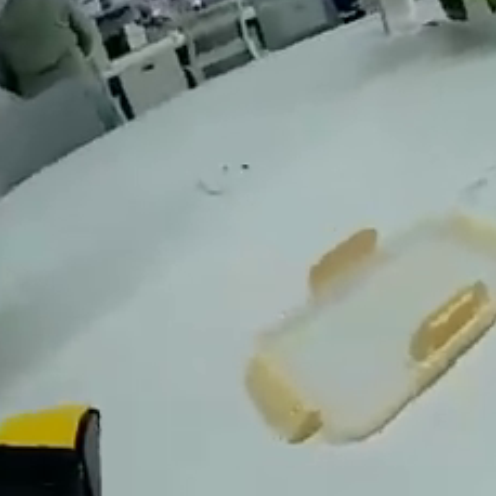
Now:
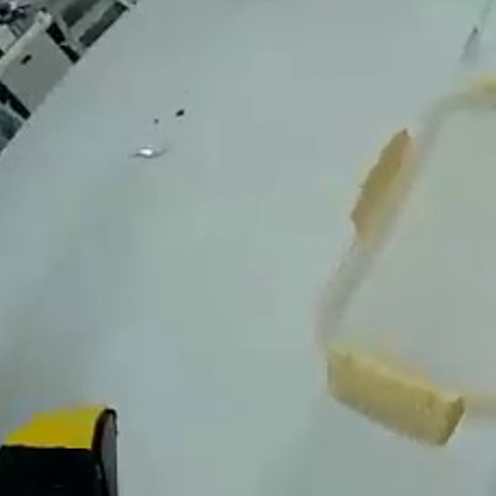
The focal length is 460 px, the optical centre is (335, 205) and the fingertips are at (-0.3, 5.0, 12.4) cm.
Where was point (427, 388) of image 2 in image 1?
[300, 398]
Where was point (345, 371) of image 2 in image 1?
[258, 373]
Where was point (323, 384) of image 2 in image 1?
[243, 377]
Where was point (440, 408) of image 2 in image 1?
[301, 414]
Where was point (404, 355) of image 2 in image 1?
[299, 376]
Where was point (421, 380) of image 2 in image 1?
[300, 392]
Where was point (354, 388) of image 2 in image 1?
[257, 386]
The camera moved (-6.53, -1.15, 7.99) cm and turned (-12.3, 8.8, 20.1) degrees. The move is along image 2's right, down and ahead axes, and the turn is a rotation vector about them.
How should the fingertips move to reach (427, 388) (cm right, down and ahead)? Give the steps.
In image 1: (300, 398)
Lens distortion: noticeable, but triangulation still works here
With the camera's turn undone = (300, 398) rotated by (12.3, -8.8, -20.1) degrees = (282, 305)
Parallax in x = 282 - 427 = -145 px
Pixels from centre = 282 - 335 = -53 px
Depth = (focal length · move right - pixels from centre · move ahead) / parallax = (460 · (-6.53) - (-53) · 7.99) / (-145) = (-3003.8 - (-423.47)) / (-145) = -2580.33 / (-145) = 17.8 cm
Right of the camera ≈ 3.8 cm
Down from the camera ≈ 7.6 cm
Offset = (right, down, depth) - fingertips = (3.8, 7.6, 17.8) - (-0.3, 5.0, 12.4) = (4.1, 2.6, 5.4) cm
Would the fingertips close on that exact spot? no
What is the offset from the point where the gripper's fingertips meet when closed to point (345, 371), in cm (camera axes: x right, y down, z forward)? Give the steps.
In image 1: (258, 373)
Lens distortion: noticeable, but triangulation still works here
With the camera's turn undone = (258, 373) rotated by (12.3, -8.8, -20.1) degrees = (236, 300)
Parallax in x = 236 - 345 = -109 px
Pixels from centre = 236 - 335 = -99 px
Depth = (focal length · move right - pixels from centre · move ahead) / parallax = (460 · (-6.53) - (-99) · 7.99) / (-109) = (-3003.8 - (-791.01)) / (-109) = -2212.79 / (-109) = 20.3 cm
Right of the camera ≈ 0.5 cm
Down from the camera ≈ 7.7 cm
Offset = (right, down, depth) - fingertips = (0.5, 7.7, 20.3) - (-0.3, 5.0, 12.4) = (0.8, 2.7, 7.9) cm
Would the fingertips close on that exact spot? no
